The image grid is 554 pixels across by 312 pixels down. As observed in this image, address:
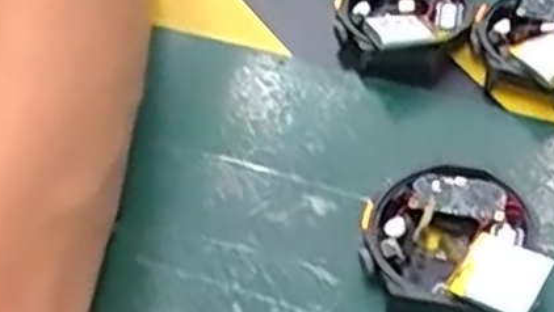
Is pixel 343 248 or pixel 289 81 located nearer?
pixel 343 248

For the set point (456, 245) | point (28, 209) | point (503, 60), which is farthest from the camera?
point (503, 60)

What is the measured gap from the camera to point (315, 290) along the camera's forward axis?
0.858 feet

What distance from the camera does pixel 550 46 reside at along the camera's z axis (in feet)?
1.02

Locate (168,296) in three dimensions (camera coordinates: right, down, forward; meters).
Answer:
(-0.030, 0.040, 0.265)

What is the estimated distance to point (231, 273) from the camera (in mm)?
267

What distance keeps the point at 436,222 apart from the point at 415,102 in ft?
0.18

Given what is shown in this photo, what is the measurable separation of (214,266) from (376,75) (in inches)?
3.59

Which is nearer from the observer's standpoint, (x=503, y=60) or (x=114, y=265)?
(x=114, y=265)

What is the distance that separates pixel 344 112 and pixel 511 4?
0.248 feet

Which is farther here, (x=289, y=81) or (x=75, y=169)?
(x=289, y=81)

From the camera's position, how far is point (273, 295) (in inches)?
10.26

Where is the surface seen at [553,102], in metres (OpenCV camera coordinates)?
(0.090, -0.017, 0.292)

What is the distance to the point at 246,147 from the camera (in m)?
0.30

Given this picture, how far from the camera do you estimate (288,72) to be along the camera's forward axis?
322 mm

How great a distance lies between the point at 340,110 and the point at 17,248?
4.83 inches

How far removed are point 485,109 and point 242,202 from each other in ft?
0.29

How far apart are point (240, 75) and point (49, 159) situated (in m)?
0.10

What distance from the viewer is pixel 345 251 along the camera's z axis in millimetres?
267

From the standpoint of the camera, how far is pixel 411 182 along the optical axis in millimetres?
272

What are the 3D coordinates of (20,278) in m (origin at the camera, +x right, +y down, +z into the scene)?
(-0.060, 0.029, 0.224)

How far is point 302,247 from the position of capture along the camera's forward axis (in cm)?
27.2

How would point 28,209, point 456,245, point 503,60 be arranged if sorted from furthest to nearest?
point 503,60, point 456,245, point 28,209
